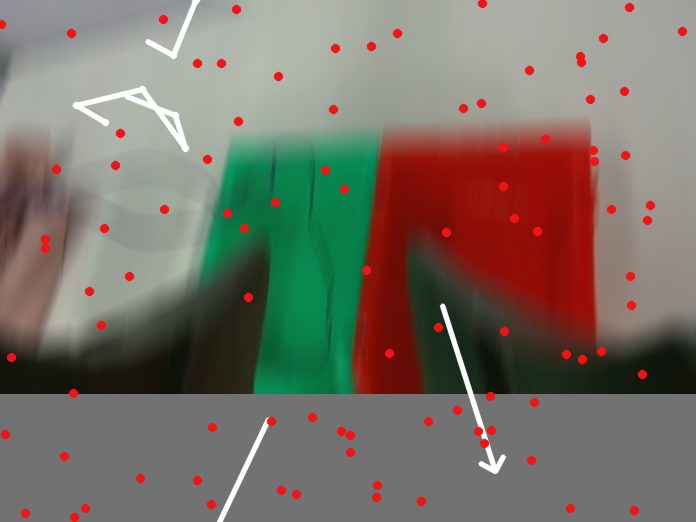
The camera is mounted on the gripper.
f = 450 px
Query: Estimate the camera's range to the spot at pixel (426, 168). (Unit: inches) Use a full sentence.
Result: The spot at pixel (426, 168) lies at roughly 11.6 in from the camera.
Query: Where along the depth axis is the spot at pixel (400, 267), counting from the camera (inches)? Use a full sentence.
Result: The distance between the lens and the spot at pixel (400, 267) is 11.4 in.
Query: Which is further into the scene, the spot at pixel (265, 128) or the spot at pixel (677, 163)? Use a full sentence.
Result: Between the spot at pixel (265, 128) and the spot at pixel (677, 163), the greater distance from the camera belongs to the spot at pixel (265, 128).
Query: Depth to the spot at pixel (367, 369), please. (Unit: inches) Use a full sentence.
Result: Relative to the camera, the spot at pixel (367, 369) sits at a depth of 9.7 in.
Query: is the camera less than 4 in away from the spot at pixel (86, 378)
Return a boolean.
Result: true
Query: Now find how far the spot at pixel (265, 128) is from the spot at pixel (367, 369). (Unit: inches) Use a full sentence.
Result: The distance separating the spot at pixel (367, 369) and the spot at pixel (265, 128) is roughly 10.6 in.
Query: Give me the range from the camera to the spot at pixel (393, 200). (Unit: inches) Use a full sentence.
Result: The distance between the lens and the spot at pixel (393, 200) is 11.1 in.
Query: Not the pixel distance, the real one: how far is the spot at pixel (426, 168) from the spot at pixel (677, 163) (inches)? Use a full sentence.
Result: The actual distance between the spot at pixel (426, 168) and the spot at pixel (677, 163) is close to 6.4 in.
